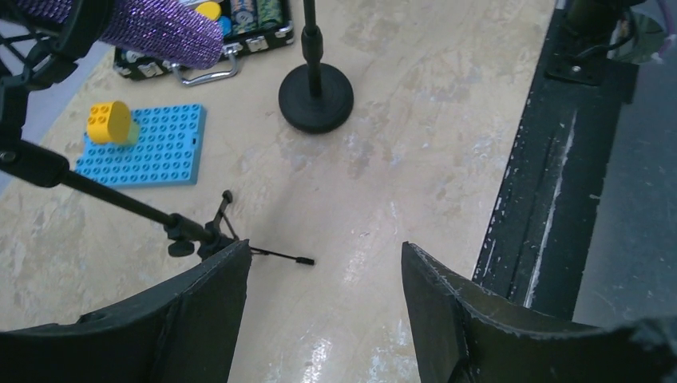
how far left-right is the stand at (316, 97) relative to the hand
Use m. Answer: Left 0.030 m.
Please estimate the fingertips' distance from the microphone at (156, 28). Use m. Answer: ~0.162 m.
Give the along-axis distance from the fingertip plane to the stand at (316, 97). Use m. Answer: ~0.346 m.
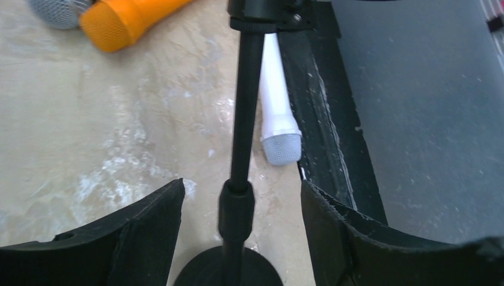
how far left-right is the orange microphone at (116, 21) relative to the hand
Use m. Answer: Left 0.133 m.
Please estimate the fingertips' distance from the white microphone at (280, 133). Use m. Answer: ~0.148 m.
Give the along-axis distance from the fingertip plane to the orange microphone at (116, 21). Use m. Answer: ~0.184 m.
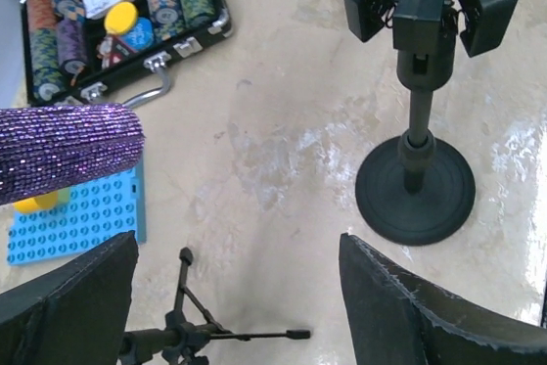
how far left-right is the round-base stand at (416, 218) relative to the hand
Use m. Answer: Right 0.155 m.
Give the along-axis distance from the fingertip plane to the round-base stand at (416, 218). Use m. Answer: ~0.150 m.
